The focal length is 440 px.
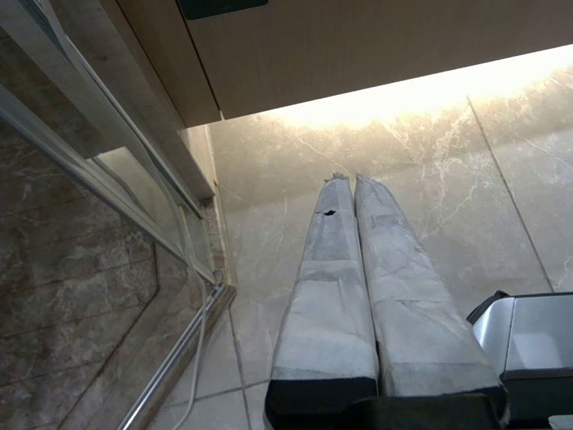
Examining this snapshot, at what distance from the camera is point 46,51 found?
0.327 metres

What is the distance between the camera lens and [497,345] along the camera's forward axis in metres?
0.499

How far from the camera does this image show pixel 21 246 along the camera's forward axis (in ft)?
2.707

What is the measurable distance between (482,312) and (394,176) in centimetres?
38.5

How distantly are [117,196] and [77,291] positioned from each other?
18.33 inches

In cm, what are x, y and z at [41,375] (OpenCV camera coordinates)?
(-39.9, 26.3, 72.6)

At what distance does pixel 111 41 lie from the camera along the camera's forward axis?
43.7 cm

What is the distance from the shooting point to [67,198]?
0.858 meters

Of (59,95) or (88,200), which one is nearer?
(59,95)

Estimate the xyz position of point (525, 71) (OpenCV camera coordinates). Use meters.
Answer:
(0.524, -0.313, 0.902)

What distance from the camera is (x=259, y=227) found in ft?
2.729

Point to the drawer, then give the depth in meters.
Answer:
(420, 26), 0.574 meters

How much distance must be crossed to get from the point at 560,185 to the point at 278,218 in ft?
1.828

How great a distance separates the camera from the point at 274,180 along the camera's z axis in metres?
0.864

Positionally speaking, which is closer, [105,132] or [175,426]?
[105,132]

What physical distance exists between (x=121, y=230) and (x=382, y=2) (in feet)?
1.960

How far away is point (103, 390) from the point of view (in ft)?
2.332

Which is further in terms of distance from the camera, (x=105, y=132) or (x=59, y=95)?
(x=105, y=132)
